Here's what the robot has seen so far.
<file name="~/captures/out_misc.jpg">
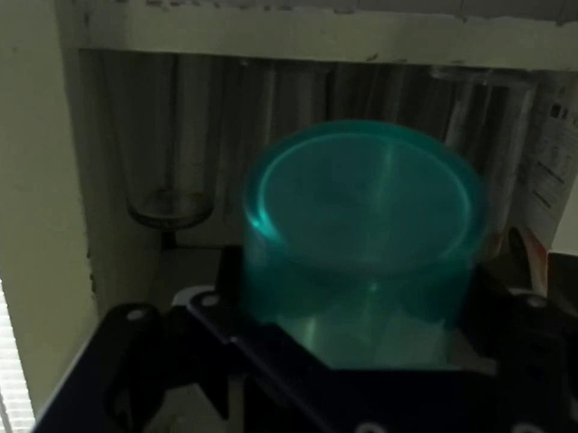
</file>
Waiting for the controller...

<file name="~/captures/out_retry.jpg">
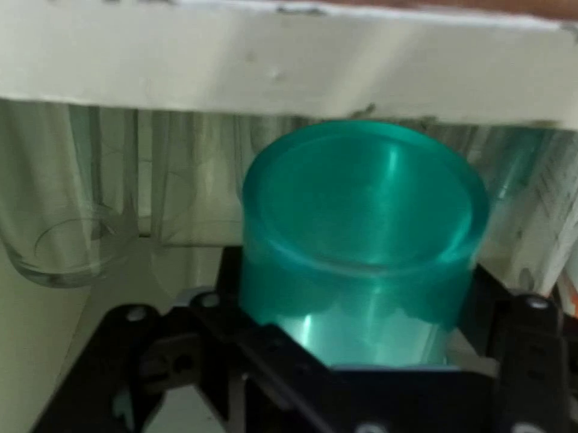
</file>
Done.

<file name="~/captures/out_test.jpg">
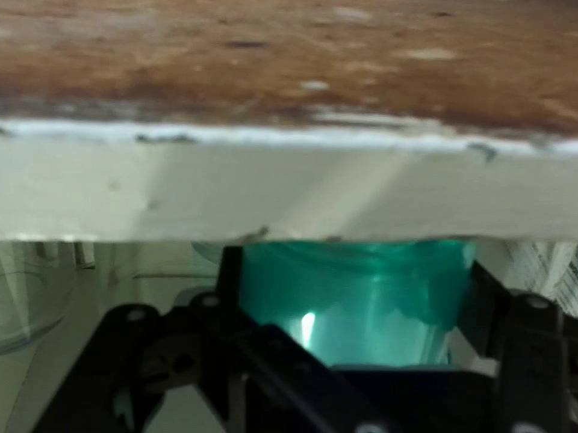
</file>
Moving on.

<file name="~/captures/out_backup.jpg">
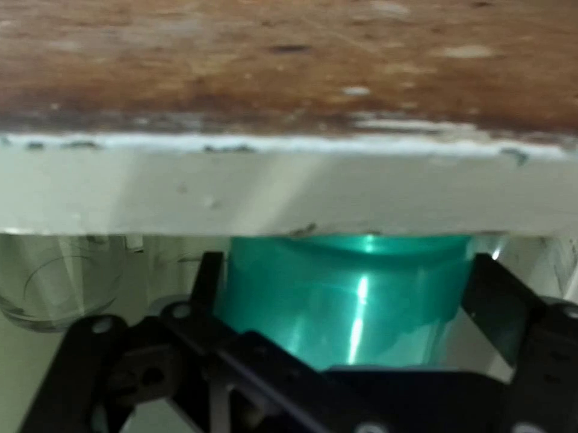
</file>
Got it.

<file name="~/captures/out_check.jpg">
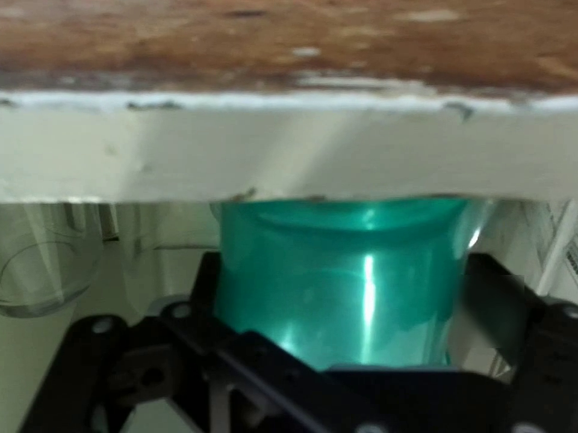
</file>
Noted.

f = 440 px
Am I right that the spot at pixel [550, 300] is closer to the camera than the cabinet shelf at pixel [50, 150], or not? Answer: nope
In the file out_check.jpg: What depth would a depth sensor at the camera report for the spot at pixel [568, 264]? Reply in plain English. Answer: Maybe 233 mm.
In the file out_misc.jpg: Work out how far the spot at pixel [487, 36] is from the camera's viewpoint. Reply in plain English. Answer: Depth: 208 mm.
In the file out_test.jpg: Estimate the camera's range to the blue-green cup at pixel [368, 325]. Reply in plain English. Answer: 133 mm or so.
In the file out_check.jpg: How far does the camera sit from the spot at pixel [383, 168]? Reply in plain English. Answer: It's 84 mm away.
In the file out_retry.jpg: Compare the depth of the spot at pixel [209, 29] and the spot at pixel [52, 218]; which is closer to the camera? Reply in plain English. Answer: The spot at pixel [209, 29] is closer to the camera.
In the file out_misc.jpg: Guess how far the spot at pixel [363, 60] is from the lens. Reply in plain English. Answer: Depth: 206 mm.
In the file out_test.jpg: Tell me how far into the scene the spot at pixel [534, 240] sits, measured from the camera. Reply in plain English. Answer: 91 mm or so.
